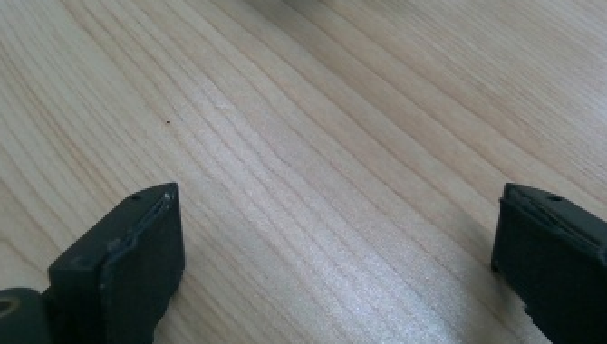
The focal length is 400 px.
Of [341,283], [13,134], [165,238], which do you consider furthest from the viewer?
[13,134]

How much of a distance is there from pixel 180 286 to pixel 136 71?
3.05 inches

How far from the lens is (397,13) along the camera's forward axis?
14.9cm

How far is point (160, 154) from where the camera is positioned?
0.12 m

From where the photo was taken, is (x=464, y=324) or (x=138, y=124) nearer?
(x=464, y=324)

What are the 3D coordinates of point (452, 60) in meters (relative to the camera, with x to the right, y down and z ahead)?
(0.051, -0.039, 0.137)

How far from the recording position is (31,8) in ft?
0.50

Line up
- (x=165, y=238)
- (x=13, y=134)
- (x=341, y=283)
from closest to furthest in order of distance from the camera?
(x=165, y=238)
(x=341, y=283)
(x=13, y=134)

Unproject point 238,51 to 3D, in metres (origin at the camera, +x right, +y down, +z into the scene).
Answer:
(-0.023, -0.042, 0.140)

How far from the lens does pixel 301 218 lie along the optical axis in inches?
4.25

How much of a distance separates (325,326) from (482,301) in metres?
0.04

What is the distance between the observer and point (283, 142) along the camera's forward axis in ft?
0.40

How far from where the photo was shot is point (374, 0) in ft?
0.50

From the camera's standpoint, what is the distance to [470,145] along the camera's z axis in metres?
0.12

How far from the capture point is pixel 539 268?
0.245ft

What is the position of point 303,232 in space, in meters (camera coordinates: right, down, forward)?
(0.000, 0.016, 0.106)

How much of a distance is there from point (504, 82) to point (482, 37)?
0.02 m

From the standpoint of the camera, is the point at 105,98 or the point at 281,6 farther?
the point at 281,6

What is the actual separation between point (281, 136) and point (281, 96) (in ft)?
0.05

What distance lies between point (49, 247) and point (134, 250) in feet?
0.18

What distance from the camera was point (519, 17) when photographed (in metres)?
0.15

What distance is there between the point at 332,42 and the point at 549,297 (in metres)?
0.10

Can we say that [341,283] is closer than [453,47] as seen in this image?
Yes
